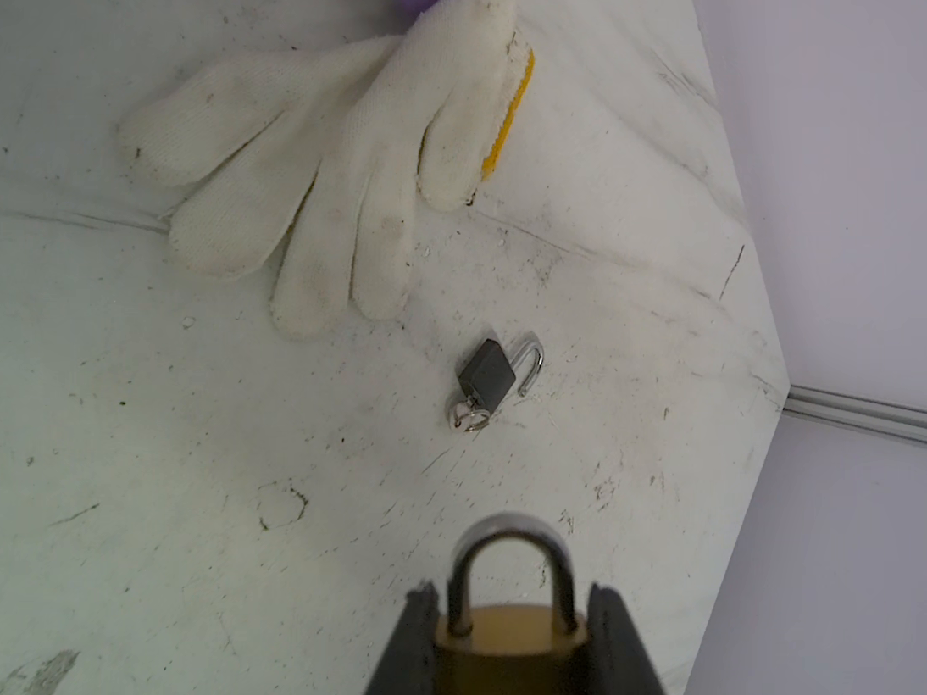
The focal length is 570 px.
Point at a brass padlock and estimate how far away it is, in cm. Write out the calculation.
Position in the image: (511, 651)
Endpoints: (437, 655), (586, 655)
Span in the image = 586 − 437 = 149 px
Physical span ≈ 2.0 cm
Depth = focal length × physical span / span in the image = 570 × 2.0 / 149 = 7.7 cm
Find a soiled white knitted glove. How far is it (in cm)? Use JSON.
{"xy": [319, 135], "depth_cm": 22.2}
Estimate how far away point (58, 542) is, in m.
0.186
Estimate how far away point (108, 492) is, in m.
0.195
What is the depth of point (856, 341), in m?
0.673
